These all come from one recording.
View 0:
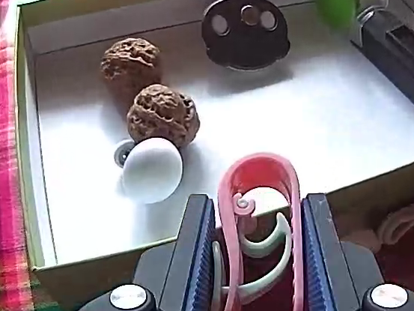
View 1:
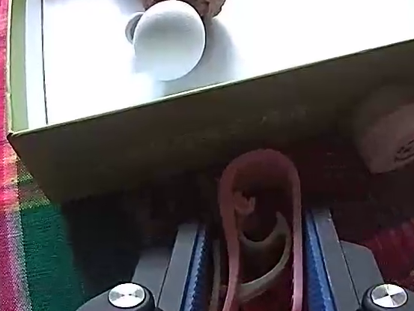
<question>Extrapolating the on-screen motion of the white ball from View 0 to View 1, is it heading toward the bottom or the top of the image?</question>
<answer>the top</answer>
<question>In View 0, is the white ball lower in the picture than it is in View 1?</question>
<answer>yes</answer>
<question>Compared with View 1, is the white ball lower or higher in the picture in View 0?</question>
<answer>lower</answer>
